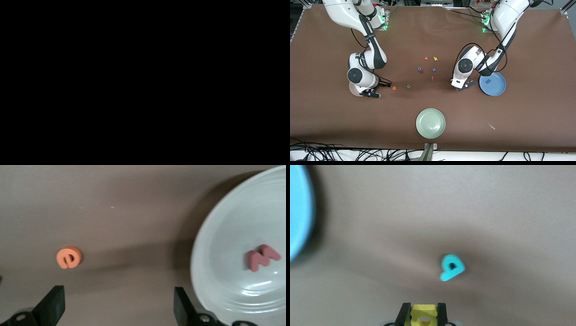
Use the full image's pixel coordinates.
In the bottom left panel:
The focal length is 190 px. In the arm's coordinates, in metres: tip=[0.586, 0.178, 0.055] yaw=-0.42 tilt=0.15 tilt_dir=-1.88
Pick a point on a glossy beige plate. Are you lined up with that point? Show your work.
Glossy beige plate: pixel (218, 265)
Spot straight below the gripper: (122, 260)
Gap right in the image ≈ 0.114 m
Gap up in the image ≈ -0.008 m
Image right, in the arm's axes = (cos(yaw), sin(yaw)) = (cos(-0.42), sin(-0.42)) = (0.913, -0.408)
Image up, in the arm's axes = (-sin(yaw), cos(yaw)) = (0.408, 0.913)
Move = gap right × image right + gap up × image up = 0.114 × (0.913, -0.408) + (-0.008) × (0.408, 0.913) = (0.101, -0.054) m
Target = tip + move = (0.586, 0.178) + (0.101, -0.054) = (0.687, 0.124) m
Length of the move = √(0.101² + (-0.054)²) = 0.115 m
Lined up (within 0.02 m)? 0.115 ≥ 0.02, so no
